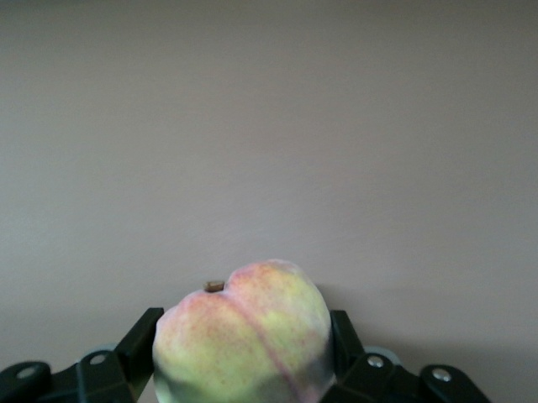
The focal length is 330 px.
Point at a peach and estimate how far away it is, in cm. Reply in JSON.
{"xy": [247, 340], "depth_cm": 10.4}
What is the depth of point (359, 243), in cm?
20.8
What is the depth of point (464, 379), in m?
0.098
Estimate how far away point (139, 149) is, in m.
0.259
